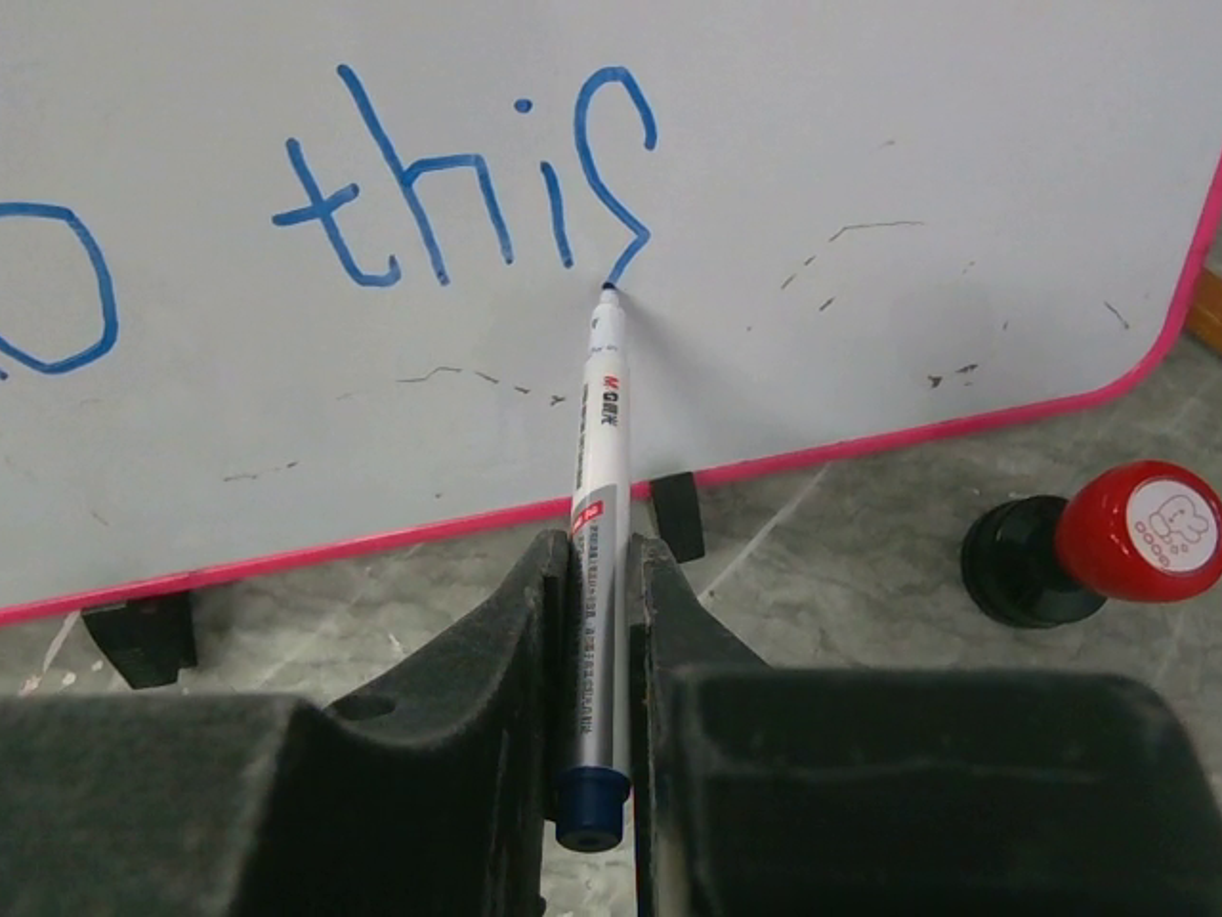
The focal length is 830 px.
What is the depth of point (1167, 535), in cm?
19.8
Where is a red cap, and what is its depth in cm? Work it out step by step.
Pixel: (1144, 526)
Opposite edges: (1143, 461), (1143, 600)
Apparent size = 600 - 461 = 139 px
Physical size ≈ 3.4 cm
Depth = focal length * physical size / apparent size = 830 * 3.4 / 139 = 20.3 cm
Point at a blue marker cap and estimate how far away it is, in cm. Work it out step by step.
Pixel: (592, 788)
Opposite edges: (590, 851), (594, 767)
Apparent size = sqrt((594 - 590)^2 + (851 - 767)^2) = 84 px
Physical size ≈ 1.0 cm
Depth = focal length * physical size / apparent size = 830 * 1.0 / 84 = 9.9 cm
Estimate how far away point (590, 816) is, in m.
0.101
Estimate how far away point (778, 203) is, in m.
0.196
